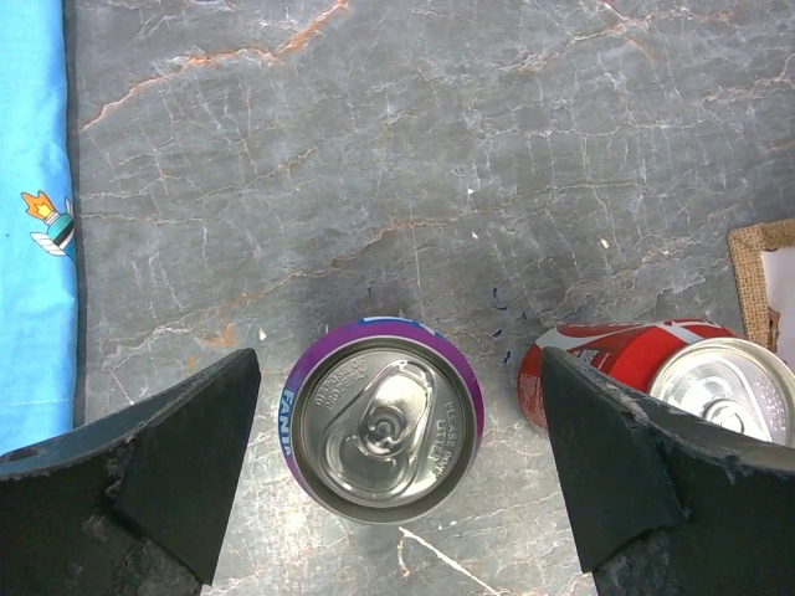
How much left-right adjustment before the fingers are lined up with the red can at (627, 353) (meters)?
0.076 m to the right to line up with the red can at (627, 353).
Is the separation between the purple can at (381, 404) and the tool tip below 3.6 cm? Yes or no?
Yes.
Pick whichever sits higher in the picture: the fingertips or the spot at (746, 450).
In the picture, the fingertips appear higher than the spot at (746, 450).
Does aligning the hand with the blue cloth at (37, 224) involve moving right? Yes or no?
No.
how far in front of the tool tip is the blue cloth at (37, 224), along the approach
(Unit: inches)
Around 3.7 in to go.
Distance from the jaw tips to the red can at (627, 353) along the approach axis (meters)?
0.007 m from the fingertips.
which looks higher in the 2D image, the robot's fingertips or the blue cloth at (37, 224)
In the 2D image, the blue cloth at (37, 224) appears higher than the robot's fingertips.
